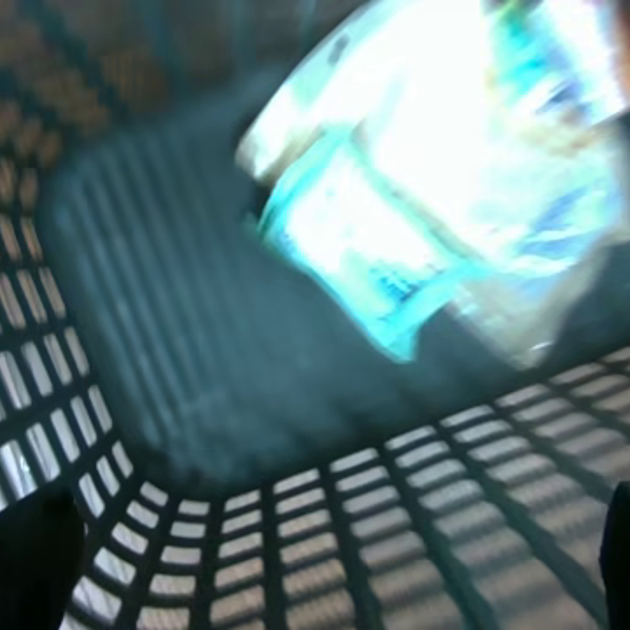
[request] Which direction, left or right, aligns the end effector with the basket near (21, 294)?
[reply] Left, I think.
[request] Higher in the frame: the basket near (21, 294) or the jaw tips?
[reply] In the frame, the basket near (21, 294) appears higher than the jaw tips.
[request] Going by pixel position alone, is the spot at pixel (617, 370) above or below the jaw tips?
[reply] In the image, the spot at pixel (617, 370) is above the jaw tips.
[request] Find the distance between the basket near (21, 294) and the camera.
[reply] I'd estimate 0.286 m.
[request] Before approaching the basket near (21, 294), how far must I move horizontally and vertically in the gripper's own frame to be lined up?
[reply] Move the gripper 0.147 m to the left and 0.044 m down.
